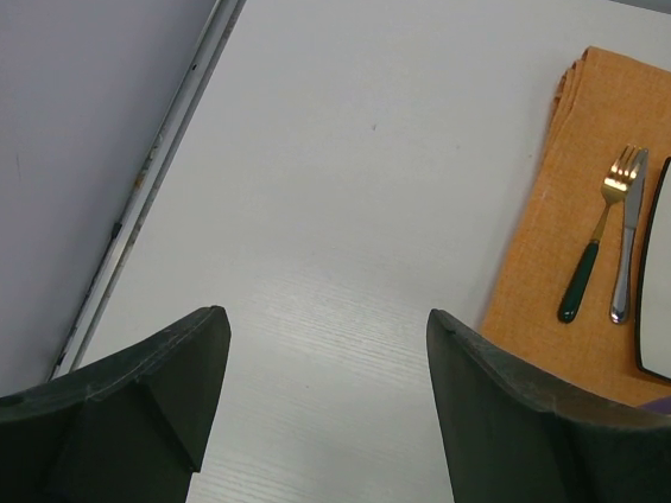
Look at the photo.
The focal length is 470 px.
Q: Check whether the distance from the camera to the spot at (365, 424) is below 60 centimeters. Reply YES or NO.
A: YES
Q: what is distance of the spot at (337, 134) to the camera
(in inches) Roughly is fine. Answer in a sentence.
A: Relative to the camera, the spot at (337, 134) sits at a depth of 20 inches.
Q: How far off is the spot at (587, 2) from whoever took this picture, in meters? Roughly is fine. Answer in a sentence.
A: The distance from the camera to the spot at (587, 2) is 0.53 meters.
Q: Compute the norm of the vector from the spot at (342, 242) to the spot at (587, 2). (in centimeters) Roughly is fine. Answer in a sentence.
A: The real-world distance between the spot at (342, 242) and the spot at (587, 2) is approximately 40 centimeters.
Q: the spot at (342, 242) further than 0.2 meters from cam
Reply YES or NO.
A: YES
